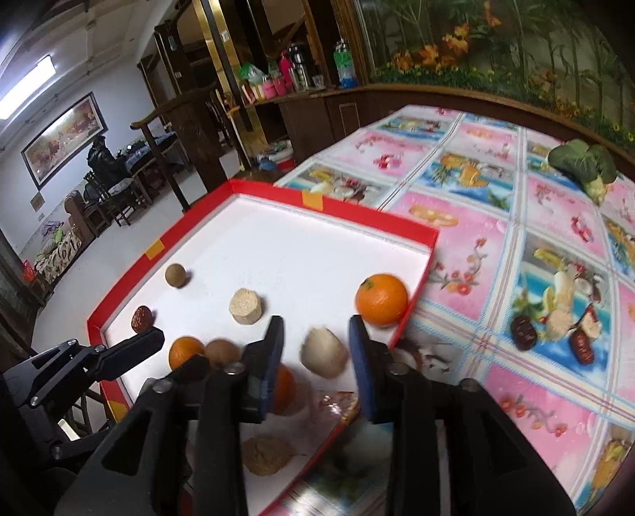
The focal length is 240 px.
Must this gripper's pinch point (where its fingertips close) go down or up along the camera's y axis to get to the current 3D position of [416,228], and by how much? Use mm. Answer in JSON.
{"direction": "up", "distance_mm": 63}

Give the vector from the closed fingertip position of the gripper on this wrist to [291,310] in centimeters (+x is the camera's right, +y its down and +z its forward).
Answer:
(-1.8, -0.1, 5.0)

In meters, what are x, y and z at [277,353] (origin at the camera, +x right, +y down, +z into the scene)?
(-0.016, 0.039, 0.097)

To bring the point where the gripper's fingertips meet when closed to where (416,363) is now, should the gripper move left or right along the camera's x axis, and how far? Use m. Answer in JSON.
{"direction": "right", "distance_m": 0.063}

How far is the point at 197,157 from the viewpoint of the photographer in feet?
3.109

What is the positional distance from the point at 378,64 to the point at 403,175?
50.05 inches

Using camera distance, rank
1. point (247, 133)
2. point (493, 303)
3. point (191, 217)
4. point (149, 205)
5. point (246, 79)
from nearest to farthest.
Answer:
1. point (493, 303)
2. point (191, 217)
3. point (246, 79)
4. point (247, 133)
5. point (149, 205)

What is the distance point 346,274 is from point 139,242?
266.9 centimetres

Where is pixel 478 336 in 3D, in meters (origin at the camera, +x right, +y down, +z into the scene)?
(0.112, 0.051, 0.134)

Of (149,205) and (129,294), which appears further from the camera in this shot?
(149,205)

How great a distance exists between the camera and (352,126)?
51.10 inches

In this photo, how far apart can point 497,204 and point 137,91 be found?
5424mm

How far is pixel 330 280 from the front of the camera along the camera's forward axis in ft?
0.624

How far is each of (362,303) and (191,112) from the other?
116.8 centimetres

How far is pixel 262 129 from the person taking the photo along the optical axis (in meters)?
1.824

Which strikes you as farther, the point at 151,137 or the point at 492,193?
the point at 151,137

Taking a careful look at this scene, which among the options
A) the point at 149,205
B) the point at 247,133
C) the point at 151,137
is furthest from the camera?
the point at 149,205

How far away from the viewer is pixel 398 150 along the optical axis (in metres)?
0.339

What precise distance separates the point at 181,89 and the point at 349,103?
279.1 cm

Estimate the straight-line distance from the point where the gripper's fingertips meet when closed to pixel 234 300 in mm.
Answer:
76

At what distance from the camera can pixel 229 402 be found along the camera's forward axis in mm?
60

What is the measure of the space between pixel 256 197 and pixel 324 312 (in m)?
0.183

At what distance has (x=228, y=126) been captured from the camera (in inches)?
39.69

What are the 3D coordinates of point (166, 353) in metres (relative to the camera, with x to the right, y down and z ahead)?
(-0.125, 0.077, 0.169)

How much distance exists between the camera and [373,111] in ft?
3.906

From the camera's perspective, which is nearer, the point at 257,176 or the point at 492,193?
the point at 492,193

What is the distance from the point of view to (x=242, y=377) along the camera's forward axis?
0.072 metres
